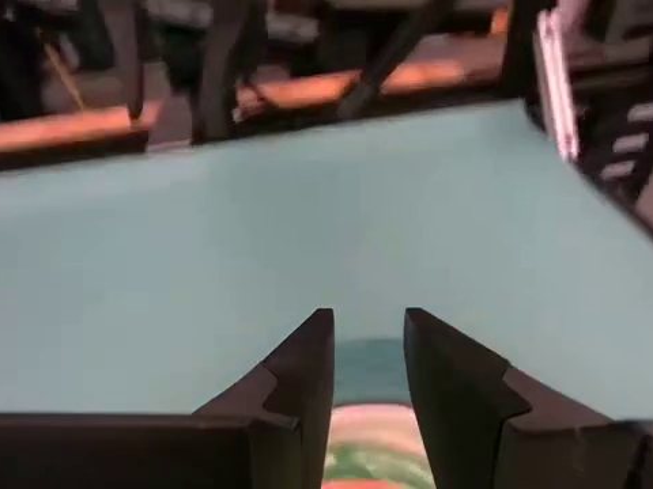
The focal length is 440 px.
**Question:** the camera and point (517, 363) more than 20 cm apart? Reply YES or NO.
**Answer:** YES

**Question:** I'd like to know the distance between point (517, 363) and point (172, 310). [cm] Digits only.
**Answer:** 25.8

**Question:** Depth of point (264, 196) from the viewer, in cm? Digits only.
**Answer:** 43.7

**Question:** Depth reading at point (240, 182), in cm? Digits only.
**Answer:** 45.6

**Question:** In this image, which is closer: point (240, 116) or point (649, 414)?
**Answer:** point (649, 414)

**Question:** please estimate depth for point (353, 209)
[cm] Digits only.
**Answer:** 41.4

